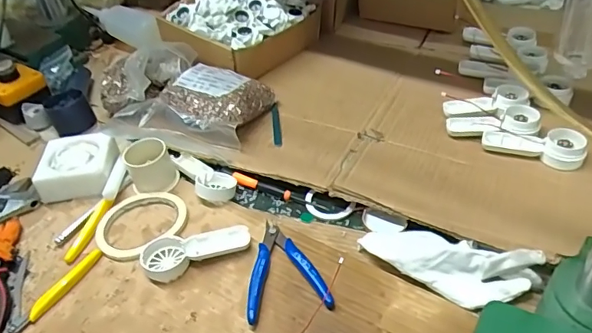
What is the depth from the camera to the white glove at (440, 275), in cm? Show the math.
Edge pixels: (358, 244), (538, 275)
True size across the line of sight ~ 17.6 cm
Size in pixels = sqrt((538 - 358)**2 + (275 - 244)**2) = 183 px
Focal length ~ 480 px
Depth = focal length * true size / size in pixels = 480 * 17.6 / 183 = 46.2 cm
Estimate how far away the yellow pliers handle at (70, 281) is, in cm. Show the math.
Edge pixels: (28, 317), (101, 251)
True size across the line of sight ~ 10.2 cm
Size in pixels = sqrt((101 - 28)**2 + (317 - 251)**2) = 98 px
Depth = focal length * true size / size in pixels = 480 * 10.2 / 98 = 50.0 cm
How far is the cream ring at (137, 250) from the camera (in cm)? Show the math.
Edge pixels: (98, 248), (182, 198)
True size across the line of sight ~ 11.0 cm
Size in pixels = sqrt((182 - 98)**2 + (248 - 198)**2) = 98 px
Depth = focal length * true size / size in pixels = 480 * 11.0 / 98 = 53.9 cm
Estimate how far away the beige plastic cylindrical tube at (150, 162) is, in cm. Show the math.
Edge pixels: (144, 138), (167, 192)
True size across the line of sight ~ 7.2 cm
Size in pixels = sqrt((167 - 144)**2 + (192 - 138)**2) = 59 px
Depth = focal length * true size / size in pixels = 480 * 7.2 / 59 = 58.6 cm
